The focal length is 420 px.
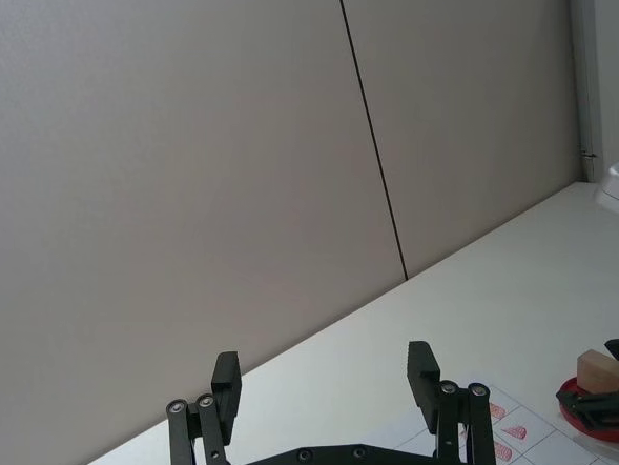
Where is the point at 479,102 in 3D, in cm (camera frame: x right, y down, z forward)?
(26.3, -20.1, 63.7)

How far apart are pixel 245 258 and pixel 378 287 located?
0.675 feet

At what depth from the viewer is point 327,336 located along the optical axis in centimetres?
51.7

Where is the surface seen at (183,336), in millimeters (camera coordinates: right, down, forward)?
(-138, 113, 453)

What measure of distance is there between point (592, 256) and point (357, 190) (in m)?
0.33

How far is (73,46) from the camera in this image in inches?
14.30

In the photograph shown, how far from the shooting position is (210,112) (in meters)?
0.43

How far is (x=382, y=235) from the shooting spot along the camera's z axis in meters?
0.57

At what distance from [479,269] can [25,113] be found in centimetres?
56.0

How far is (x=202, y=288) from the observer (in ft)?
1.50

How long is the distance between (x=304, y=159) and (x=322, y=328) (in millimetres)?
219

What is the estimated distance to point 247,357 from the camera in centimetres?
49.4

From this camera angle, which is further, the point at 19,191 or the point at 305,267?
the point at 305,267

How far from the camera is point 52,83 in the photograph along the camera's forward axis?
0.36 metres

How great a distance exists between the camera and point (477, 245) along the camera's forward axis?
64.7 centimetres

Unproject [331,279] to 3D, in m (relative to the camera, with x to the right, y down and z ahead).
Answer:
(0.028, 0.061, 0.541)

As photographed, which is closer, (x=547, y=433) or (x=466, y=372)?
(x=547, y=433)

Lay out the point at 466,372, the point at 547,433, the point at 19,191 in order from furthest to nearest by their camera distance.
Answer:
the point at 466,372 > the point at 19,191 > the point at 547,433

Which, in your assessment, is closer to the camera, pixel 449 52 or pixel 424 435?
pixel 424 435

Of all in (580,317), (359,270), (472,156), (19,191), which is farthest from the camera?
(472,156)

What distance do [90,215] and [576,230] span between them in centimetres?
65.5

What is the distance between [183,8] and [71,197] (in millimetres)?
216

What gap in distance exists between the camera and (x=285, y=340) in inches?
20.38
